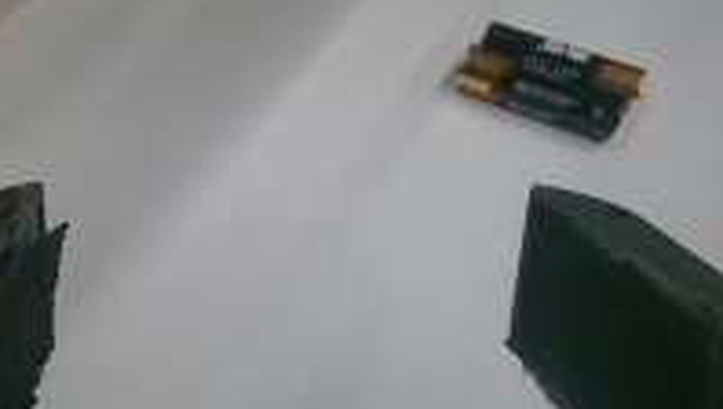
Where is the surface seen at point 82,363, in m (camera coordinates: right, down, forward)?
(-0.071, 0.041, 0.194)

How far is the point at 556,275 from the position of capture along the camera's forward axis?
103 mm

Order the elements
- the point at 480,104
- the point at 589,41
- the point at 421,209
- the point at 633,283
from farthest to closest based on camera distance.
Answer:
the point at 589,41 → the point at 480,104 → the point at 421,209 → the point at 633,283

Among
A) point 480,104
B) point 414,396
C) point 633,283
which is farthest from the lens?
point 480,104

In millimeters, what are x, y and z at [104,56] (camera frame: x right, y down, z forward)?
(-89, -51, 261)

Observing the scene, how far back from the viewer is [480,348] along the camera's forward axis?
213 mm

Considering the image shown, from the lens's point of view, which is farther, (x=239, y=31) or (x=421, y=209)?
(x=239, y=31)

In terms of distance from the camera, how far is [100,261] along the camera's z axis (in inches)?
8.37

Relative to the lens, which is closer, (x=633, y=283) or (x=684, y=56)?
(x=633, y=283)

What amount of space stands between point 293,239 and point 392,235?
28 millimetres

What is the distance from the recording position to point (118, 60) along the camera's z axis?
0.260 m

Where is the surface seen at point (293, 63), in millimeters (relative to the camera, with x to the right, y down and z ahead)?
(-24, -48, 269)

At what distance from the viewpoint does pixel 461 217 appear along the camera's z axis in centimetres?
23.8

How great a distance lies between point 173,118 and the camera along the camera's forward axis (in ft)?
0.812

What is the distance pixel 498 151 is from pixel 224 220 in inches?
3.46

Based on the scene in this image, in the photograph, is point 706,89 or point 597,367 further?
point 706,89

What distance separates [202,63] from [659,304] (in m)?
0.206

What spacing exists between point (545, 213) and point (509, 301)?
0.393 feet

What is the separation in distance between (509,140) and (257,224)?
8.5 centimetres

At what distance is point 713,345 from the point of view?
0.078m

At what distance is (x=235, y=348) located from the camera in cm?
20.3

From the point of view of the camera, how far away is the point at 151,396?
192 millimetres

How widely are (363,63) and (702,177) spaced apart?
4.26 inches
